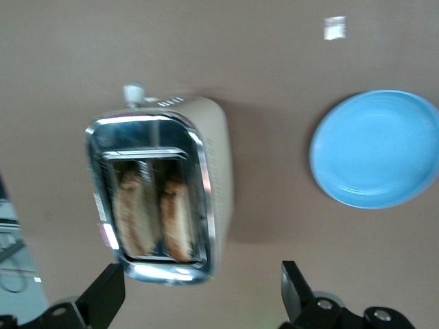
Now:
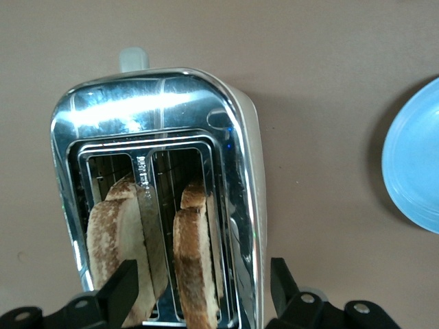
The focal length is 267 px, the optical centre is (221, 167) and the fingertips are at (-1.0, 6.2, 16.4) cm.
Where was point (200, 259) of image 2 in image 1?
[177, 221]
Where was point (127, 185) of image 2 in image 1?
[136, 179]
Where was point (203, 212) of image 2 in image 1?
[181, 195]
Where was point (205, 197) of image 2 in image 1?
[182, 186]
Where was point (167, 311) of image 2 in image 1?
[161, 251]
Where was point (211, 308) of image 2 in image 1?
[186, 248]
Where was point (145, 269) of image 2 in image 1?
[148, 226]
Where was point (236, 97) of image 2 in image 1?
[199, 126]
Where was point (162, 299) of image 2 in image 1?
[159, 245]
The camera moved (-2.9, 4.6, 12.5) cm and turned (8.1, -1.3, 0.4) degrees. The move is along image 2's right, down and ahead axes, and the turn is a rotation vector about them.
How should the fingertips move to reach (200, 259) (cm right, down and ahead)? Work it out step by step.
Match in image 1: (177, 221)
Lens distortion: small
With the camera's turn undone = (177, 221) rotated by (-8.1, 1.3, -0.4) degrees = (182, 262)
Disparity in x = 182 - 200 = -18 px
Pixels from centre = 182 - 221 = -39 px
Depth = (focal length · move right - pixels from centre · move ahead) / disparity = (267 · (-2.9) - (-39) · 12.5) / (-18) = (-774.3 - (-487.5)) / (-18) = -286.8 / (-18) = 15.9 cm
Right of the camera = (x - centre x) · depth / focal length = (200 - 221) · 15.9 / 267 = -1.3 cm
Down from the camera = (y - centre y) · depth / focal length = (259 - 167) · 15.9 / 267 = 5.5 cm
From the fingertips = (right, down, depth) - fingertips = (-1.3, 5.5, 15.9) - (-1.0, 6.2, 16.4) = (-0.3, -0.7, -0.5) cm
Would closing now pinch that exact spot? yes
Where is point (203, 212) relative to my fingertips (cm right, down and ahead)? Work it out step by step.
Match in image 1: (181, 195)
Lens distortion: small
With the camera's turn undone = (181, 195) rotated by (-8.1, 1.3, -0.4) degrees = (187, 234)
Disparity in y = 234 - 212 = 22 px
Pixels from centre = 234 - 167 = 67 px
Depth = (focal length · move down - pixels from centre · move ahead) / disparity = (267 · 4.6 - 67 · 12.5) / 22 = (1228.2 - 837.5) / 22 = 390.7 / 22 = 17.8 cm
Right of the camera = (x - centre x) · depth / focal length = (203 - 221) · 17.8 / 267 = -1.2 cm
Down from the camera = (y - centre y) · depth / focal length = (212 - 167) · 17.8 / 267 = 3.0 cm
From the fingertips = (right, down, depth) - fingertips = (-1.2, 3.0, 17.8) - (-1.0, 6.2, 16.4) = (-0.2, -3.2, 1.4) cm
Would closing now pinch that exact spot? no
